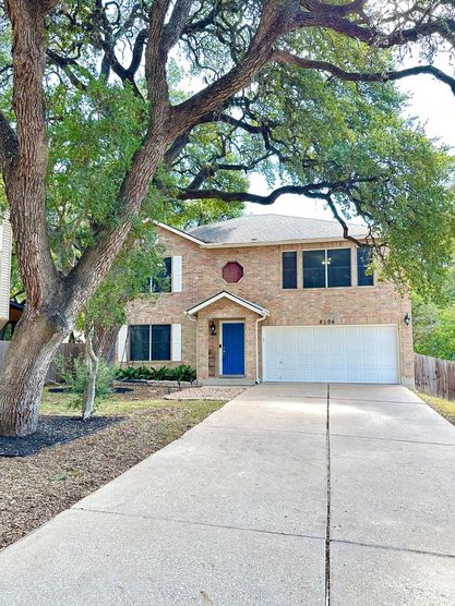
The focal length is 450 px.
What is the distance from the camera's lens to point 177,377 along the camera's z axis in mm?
16361

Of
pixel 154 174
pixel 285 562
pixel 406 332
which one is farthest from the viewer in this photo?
pixel 406 332

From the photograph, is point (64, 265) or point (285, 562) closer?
point (285, 562)

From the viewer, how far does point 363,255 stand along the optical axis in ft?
51.9

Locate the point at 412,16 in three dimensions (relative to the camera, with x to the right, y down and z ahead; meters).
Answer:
(3.39, -5.25, 8.49)

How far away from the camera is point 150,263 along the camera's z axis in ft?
25.8

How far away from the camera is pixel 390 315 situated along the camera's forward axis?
1546 centimetres

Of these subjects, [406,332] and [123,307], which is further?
[406,332]

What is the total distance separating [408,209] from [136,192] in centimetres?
625

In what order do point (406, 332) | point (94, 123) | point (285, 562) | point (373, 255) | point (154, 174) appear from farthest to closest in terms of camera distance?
point (406, 332)
point (373, 255)
point (154, 174)
point (94, 123)
point (285, 562)

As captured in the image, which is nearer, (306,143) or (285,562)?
(285,562)

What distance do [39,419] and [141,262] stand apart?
3.21 m

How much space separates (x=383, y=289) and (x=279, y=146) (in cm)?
634

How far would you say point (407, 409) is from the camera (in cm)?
965

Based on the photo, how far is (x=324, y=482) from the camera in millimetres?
4707

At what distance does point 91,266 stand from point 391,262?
7.98 meters

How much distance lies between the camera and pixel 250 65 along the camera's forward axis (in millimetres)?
7737

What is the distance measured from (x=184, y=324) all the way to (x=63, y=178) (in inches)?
450

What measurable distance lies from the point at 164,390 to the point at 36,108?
10.0 m

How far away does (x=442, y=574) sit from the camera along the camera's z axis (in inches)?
113

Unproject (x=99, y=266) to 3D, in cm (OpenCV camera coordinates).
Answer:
(-187, -53, 658)

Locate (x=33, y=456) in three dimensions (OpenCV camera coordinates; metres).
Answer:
(-2.34, 1.85, 5.36)

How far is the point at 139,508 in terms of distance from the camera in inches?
153
